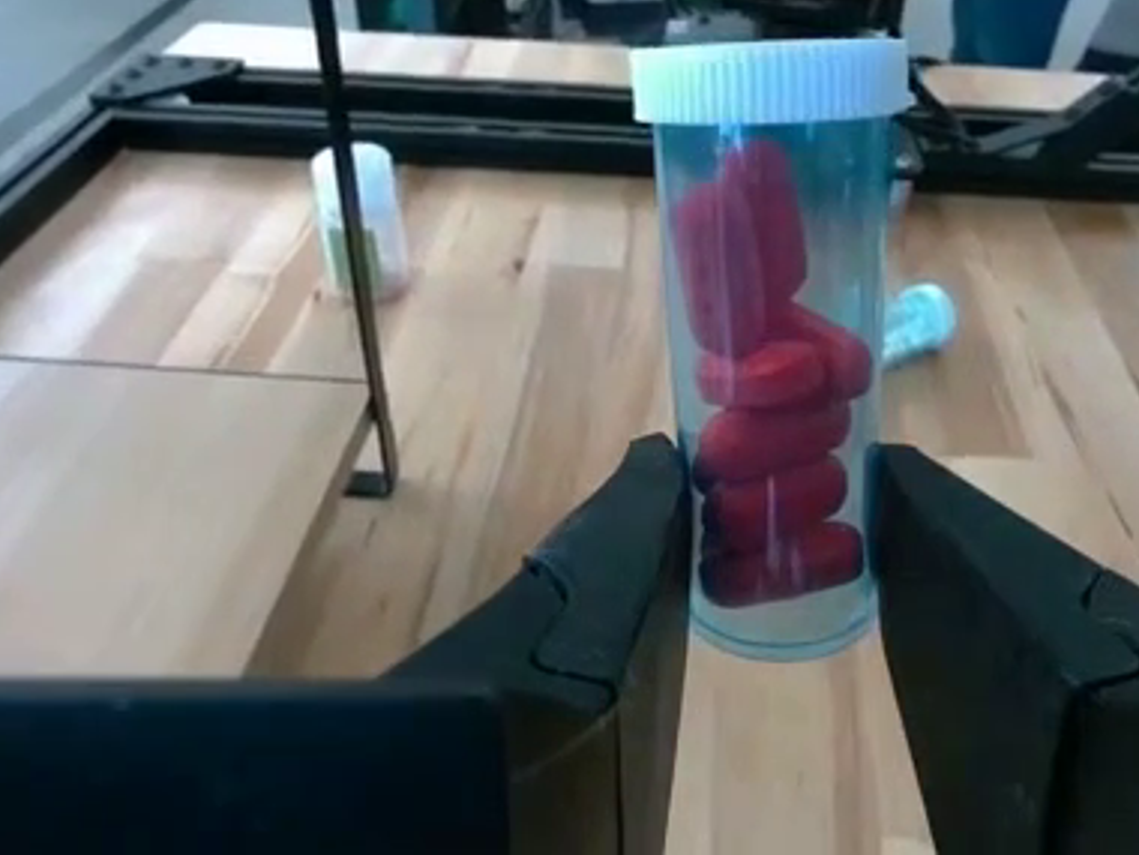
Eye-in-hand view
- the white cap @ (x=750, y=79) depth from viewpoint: 8.3 centimetres.
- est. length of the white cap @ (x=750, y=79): 2.5 centimetres.
